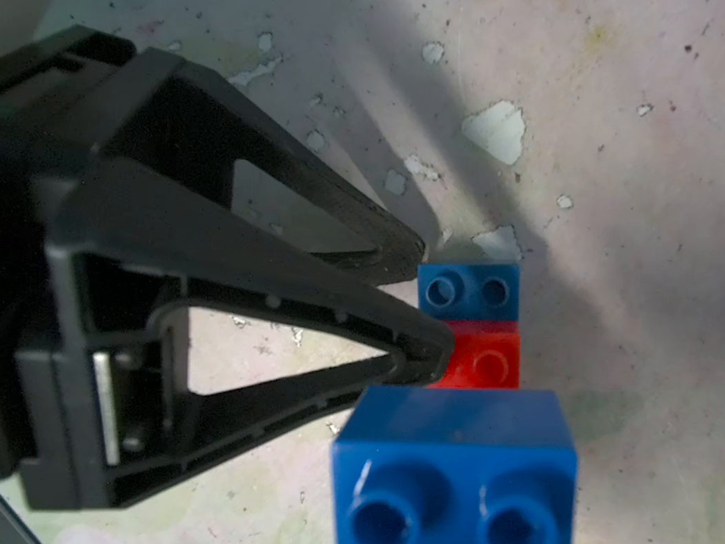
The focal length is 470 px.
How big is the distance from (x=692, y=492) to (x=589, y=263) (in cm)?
8.5

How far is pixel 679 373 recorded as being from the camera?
143mm

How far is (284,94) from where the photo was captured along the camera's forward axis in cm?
17.5

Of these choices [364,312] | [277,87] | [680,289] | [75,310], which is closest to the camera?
[75,310]

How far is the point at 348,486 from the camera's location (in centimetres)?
6.7

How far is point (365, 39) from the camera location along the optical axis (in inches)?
6.49

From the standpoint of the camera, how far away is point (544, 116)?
150 millimetres

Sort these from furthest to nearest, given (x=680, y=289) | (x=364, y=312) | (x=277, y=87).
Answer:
(x=277, y=87) → (x=680, y=289) → (x=364, y=312)

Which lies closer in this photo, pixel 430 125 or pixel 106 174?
pixel 106 174

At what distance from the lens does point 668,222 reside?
141 mm

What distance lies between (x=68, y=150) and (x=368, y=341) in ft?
0.208

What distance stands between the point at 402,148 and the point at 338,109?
2.6 centimetres

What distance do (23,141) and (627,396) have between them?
16.9cm

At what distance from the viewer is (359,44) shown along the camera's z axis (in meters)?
0.166

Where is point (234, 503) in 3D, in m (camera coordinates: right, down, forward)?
(-0.050, 0.087, 0.195)

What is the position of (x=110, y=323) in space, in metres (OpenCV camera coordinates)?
(-0.040, 0.008, 0.085)

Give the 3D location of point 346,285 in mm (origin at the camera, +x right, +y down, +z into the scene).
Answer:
(-3, 3, 103)

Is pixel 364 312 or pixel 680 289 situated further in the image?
pixel 680 289

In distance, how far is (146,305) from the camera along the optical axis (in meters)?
0.089

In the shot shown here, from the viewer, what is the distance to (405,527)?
0.213 feet

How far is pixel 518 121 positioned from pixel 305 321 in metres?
0.100

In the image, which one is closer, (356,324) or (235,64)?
(356,324)
